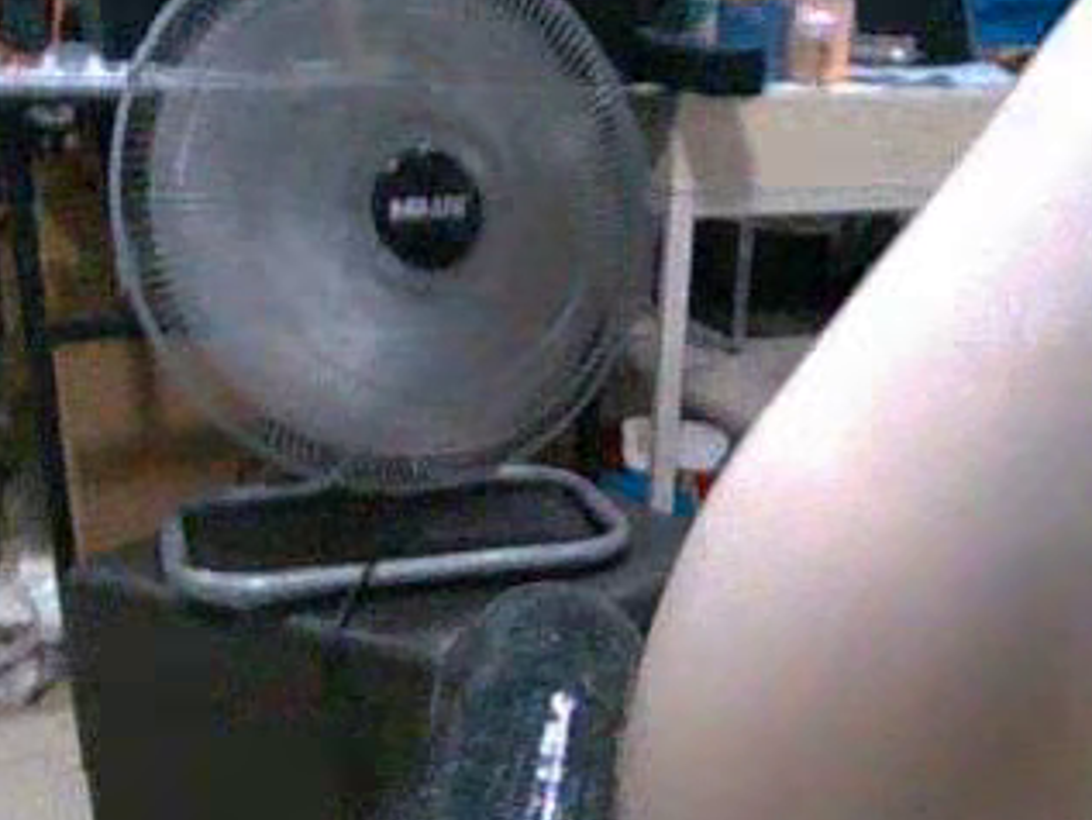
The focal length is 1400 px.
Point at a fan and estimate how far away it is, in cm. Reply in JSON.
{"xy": [380, 191], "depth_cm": 102.1}
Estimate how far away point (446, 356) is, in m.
1.08
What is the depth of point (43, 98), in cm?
110.0
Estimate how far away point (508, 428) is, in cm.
113.8
